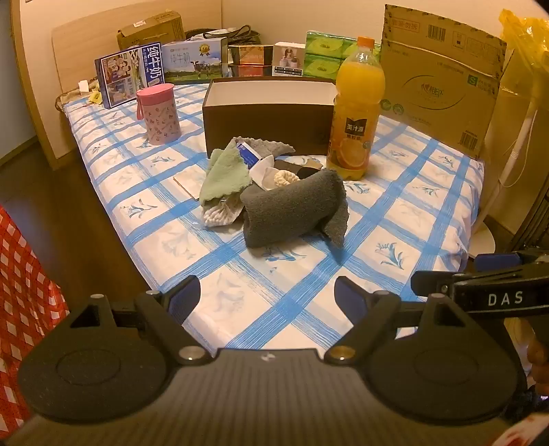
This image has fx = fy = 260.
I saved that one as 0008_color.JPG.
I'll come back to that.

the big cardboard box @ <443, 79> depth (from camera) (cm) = 54.3
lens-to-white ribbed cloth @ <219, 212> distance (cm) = 36.6
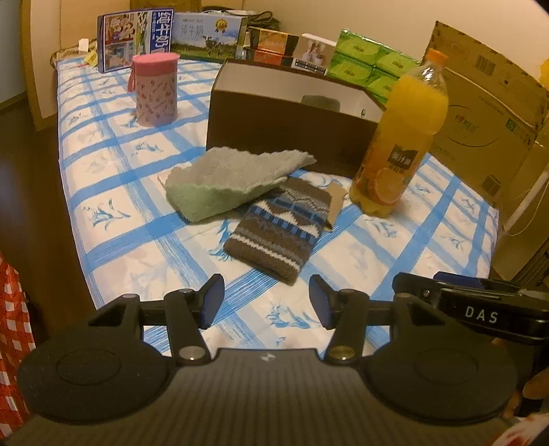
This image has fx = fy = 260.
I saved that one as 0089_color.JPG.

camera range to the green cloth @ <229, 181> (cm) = 31.2
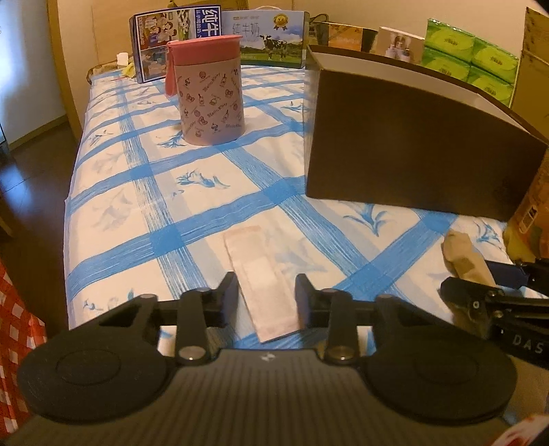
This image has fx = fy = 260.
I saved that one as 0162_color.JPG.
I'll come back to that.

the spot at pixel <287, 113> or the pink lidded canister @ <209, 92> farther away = spot at pixel <287, 113>
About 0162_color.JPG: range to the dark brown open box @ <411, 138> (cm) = 17.9
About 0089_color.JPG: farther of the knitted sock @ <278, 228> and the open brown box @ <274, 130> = open brown box
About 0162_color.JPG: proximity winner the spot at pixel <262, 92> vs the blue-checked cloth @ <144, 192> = blue-checked cloth @ <144, 192>
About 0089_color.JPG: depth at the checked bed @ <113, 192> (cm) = 31.0
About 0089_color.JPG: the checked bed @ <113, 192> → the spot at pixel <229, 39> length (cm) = 78.9
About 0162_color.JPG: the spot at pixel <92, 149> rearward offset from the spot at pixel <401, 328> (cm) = 25.4
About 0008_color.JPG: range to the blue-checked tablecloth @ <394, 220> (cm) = 40.4
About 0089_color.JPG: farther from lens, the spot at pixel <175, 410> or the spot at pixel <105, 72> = spot at pixel <105, 72>
